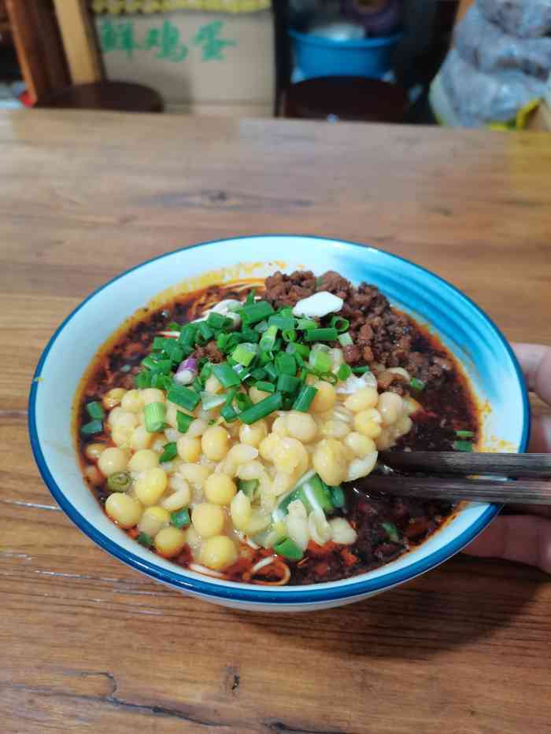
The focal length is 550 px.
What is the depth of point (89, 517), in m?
0.20
